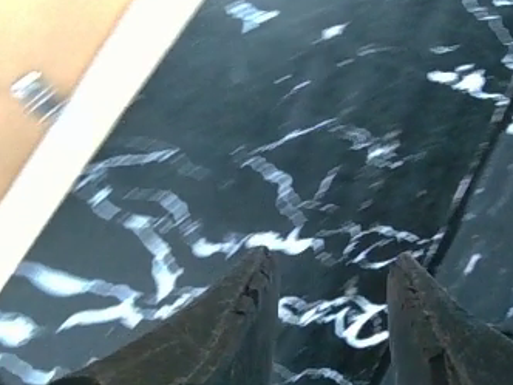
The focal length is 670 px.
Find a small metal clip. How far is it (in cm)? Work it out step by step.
Location: (31, 90)
Edges: (20, 78), (54, 114)
Size in pixels = √((54 − 20)² + (114 − 78)²) = 50 px
Actual size ≈ 1.6 cm
Distance = focal length × actual size ÷ size in pixels = 670 × 1.6 ÷ 50 = 21.4 cm
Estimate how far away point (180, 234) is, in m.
0.281
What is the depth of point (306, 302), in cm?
32.4
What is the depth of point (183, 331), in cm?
9.5
